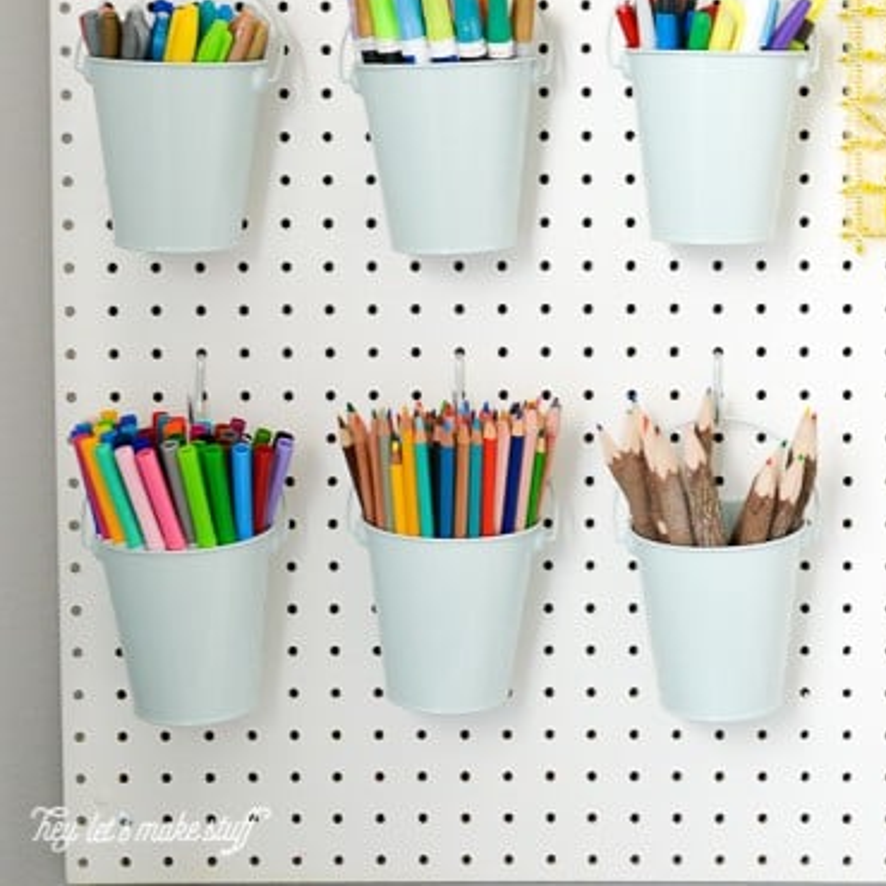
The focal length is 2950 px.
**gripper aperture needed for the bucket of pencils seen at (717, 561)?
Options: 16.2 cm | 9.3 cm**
9.3 cm

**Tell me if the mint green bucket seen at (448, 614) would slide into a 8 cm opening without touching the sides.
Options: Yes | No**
No

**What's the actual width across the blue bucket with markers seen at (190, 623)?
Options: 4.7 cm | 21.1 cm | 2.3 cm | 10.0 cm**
10.0 cm

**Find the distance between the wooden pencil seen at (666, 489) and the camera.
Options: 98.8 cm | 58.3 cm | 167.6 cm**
167.6 cm

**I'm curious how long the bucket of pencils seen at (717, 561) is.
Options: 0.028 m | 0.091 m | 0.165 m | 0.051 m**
0.165 m

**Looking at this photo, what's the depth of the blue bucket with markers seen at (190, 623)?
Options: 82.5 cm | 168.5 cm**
168.5 cm

